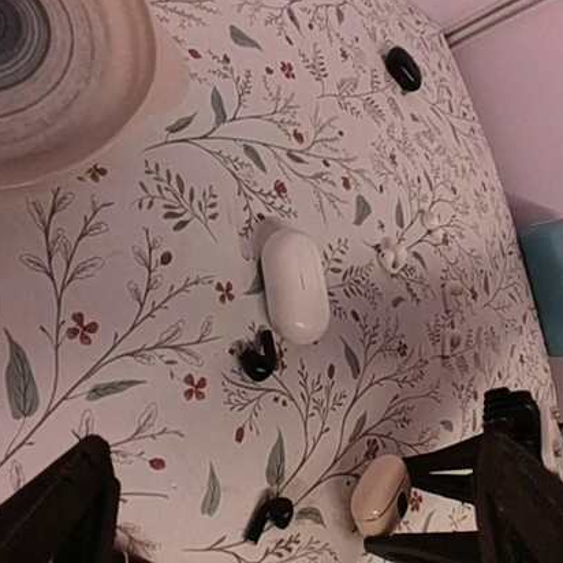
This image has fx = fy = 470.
Input: In gripper-forward terms, how far away is the black earbud located at x=260, y=364 from the tips? A rough figure will do.
Output: 117 mm
Input: You're trying to reach the black earbud located at x=260, y=364. Move left or right?
Output: Left
